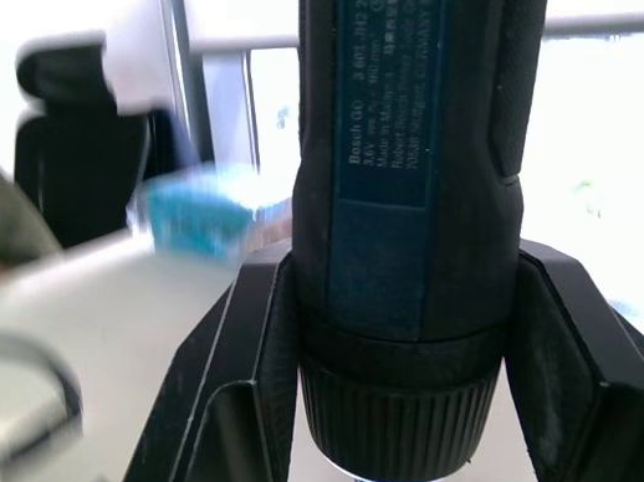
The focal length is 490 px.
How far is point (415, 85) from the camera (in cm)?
6.1
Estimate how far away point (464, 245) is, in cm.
6.8
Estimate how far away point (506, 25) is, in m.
0.060
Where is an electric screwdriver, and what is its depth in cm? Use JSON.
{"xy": [422, 30], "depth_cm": 5.9}
